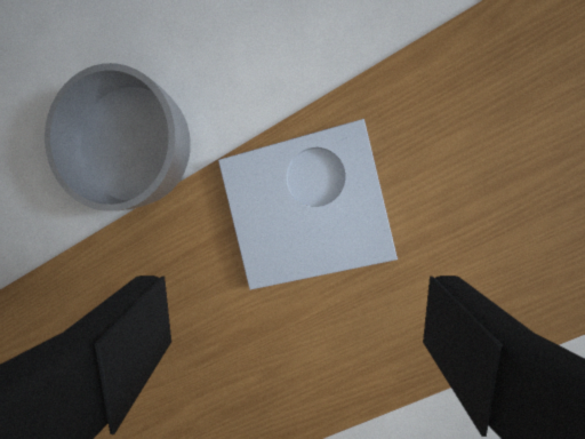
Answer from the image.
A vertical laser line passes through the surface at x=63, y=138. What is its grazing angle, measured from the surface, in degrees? 5 degrees
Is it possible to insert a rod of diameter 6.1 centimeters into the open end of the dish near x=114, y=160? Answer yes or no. Yes
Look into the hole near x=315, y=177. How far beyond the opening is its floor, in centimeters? 0.6 centimeters
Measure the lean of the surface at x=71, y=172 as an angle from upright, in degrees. 6 degrees
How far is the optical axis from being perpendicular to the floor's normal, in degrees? 80 degrees
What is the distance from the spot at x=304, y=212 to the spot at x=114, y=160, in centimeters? 15.1 centimeters
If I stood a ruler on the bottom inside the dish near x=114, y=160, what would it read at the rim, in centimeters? 2.4 centimeters
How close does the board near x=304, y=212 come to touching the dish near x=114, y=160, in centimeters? 2.4 centimeters
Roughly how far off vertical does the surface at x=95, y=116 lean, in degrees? 88 degrees
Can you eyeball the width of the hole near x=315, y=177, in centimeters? 4.0 centimeters
